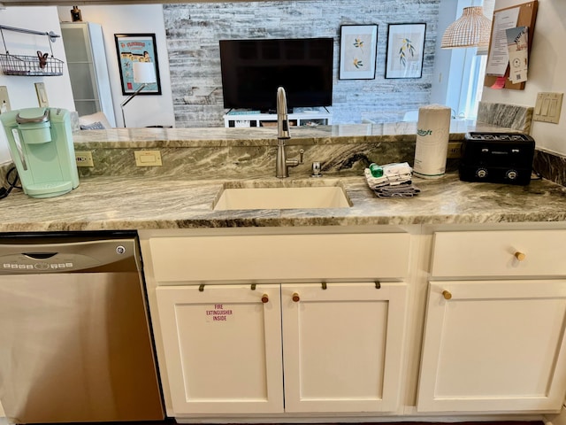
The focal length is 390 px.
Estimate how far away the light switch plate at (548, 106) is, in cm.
147.7
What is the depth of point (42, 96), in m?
1.857
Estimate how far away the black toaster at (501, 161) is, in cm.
145.3
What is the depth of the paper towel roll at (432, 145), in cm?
150.2
